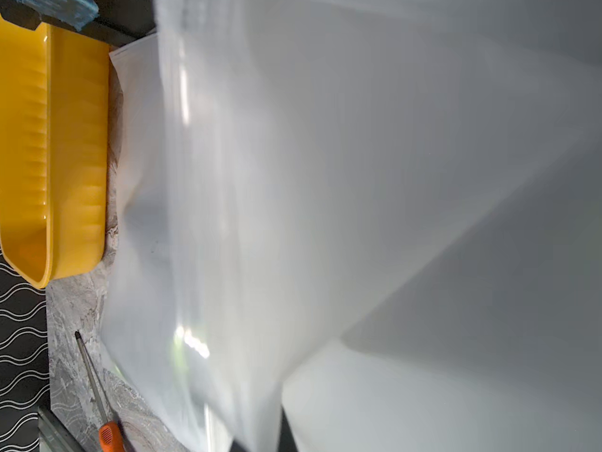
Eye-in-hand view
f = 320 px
As for the point at (138, 18) and the point at (84, 150), the farther away is the point at (84, 150).
Between the point at (51, 21) and the point at (36, 266), the more distant from the lens is the point at (36, 266).
The camera is separated from the point at (87, 170) by 352 millimetres.
In camera coordinates, the point at (122, 427) has a depth of 382 millimetres.
The point at (108, 76) sits 364 millimetres from the camera.
